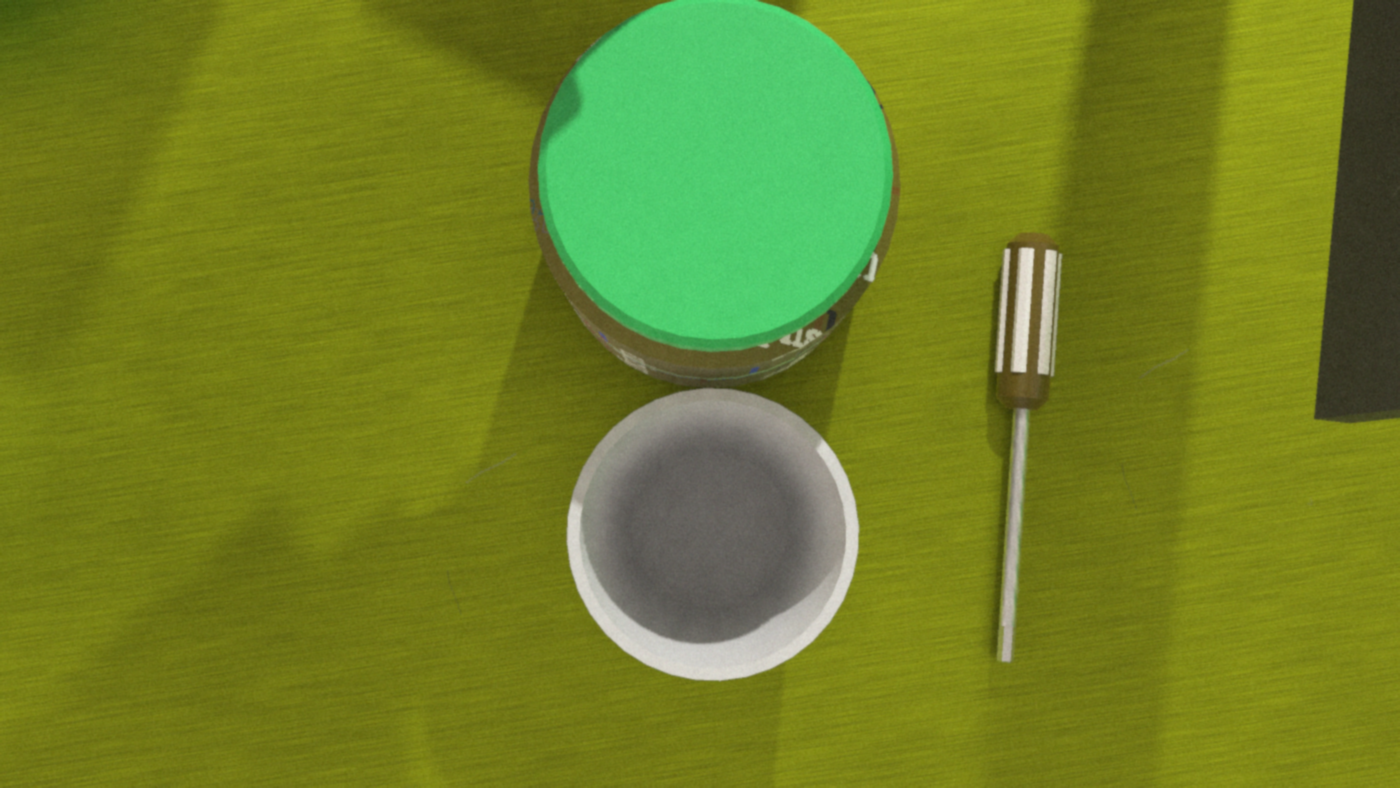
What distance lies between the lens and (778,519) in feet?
1.943

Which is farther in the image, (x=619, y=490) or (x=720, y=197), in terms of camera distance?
(x=619, y=490)

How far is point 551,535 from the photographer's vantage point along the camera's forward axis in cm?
59.6

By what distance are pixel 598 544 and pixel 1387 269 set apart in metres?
0.213

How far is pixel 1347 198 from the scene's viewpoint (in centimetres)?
45.1

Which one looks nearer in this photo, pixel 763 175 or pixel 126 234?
pixel 763 175

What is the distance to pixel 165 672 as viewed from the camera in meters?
0.593

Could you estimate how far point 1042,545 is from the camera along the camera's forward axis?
596mm

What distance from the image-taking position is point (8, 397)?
0.597m

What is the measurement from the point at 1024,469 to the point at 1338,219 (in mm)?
152

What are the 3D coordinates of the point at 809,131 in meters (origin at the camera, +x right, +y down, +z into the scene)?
(0.025, -0.061, 0.482)

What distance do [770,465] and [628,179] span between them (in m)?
0.123

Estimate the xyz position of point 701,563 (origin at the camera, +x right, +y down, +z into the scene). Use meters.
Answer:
(0.000, 0.048, 0.591)

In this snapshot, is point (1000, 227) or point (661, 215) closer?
point (661, 215)

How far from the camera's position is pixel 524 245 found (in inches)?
23.61

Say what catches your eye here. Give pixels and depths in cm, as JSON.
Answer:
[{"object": "cup", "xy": [712, 534], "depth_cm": 59.2}, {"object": "screwdriver", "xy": [1023, 386], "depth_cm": 58.3}]

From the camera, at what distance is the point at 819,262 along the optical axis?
0.481 meters

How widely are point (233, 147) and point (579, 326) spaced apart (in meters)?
0.112
